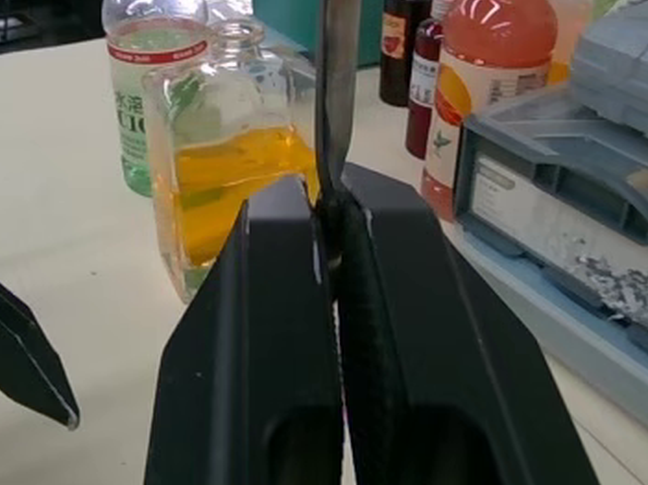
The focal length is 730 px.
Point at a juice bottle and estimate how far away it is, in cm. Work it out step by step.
Pixel: (501, 28)
Opposite edges: (441, 42), (551, 57)
Size in pixels = sqrt((551 - 441)^2 + (57 - 42)^2) = 111 px
Actual size: about 6.0 cm
Depth = focal length * actual size / size in pixels = 730 * 6.0 / 111 = 39.5 cm
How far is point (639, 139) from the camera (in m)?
0.345
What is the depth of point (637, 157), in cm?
33.1
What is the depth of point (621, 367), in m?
0.305
